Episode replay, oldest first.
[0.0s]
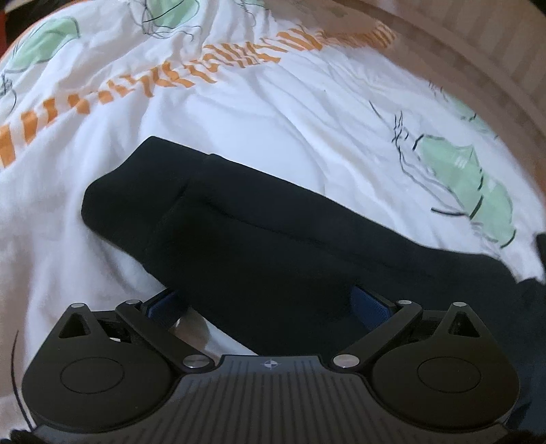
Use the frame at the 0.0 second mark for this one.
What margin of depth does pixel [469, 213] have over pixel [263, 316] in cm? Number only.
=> 13.1
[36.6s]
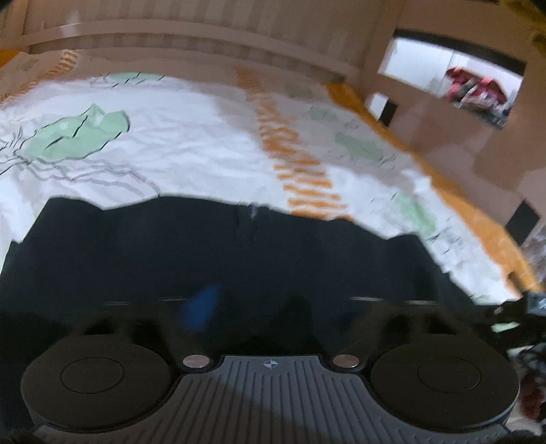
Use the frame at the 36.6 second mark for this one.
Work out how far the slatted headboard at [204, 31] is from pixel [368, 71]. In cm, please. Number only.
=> 80.9
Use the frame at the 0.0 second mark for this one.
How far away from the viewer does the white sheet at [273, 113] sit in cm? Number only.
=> 26.4
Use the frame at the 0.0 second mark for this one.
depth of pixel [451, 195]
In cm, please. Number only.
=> 27.1
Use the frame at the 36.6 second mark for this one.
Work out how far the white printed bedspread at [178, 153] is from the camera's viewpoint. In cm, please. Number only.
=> 33.0
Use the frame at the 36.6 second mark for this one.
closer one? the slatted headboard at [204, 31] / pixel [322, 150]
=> pixel [322, 150]
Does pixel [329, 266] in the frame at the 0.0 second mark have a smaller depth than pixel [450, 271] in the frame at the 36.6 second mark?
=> Yes.
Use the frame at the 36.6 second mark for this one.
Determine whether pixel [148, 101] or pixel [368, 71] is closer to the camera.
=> pixel [148, 101]
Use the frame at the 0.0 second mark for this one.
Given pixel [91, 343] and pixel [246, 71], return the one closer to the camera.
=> pixel [91, 343]
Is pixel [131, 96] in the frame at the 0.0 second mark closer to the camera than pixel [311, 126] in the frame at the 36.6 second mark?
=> Yes.
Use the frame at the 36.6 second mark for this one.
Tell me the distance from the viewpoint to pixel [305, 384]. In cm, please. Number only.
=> 5.3
